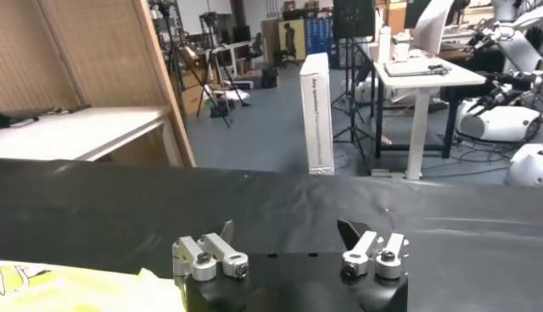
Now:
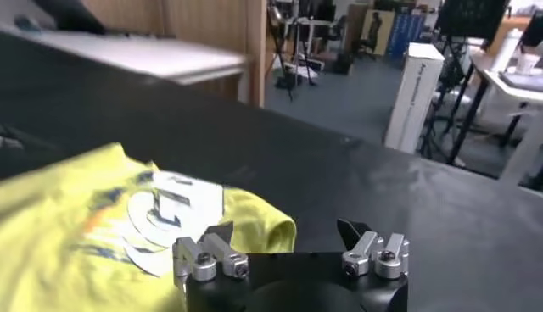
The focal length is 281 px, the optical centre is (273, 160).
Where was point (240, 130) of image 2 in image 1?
[154, 194]
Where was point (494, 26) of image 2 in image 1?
[371, 25]
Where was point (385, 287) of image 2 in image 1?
on the gripper
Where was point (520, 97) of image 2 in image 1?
[394, 86]
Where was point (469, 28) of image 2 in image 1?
[354, 30]
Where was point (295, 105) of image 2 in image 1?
[232, 130]
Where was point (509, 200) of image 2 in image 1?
[367, 193]
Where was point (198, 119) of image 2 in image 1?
[116, 193]
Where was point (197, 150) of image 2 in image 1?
[114, 228]
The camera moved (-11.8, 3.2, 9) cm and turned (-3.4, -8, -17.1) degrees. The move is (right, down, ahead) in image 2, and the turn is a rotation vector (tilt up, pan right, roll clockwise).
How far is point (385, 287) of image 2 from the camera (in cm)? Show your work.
Same point in image 1: it moves with the camera, so can't triangulate
Estimated depth ≈ 13.9 cm
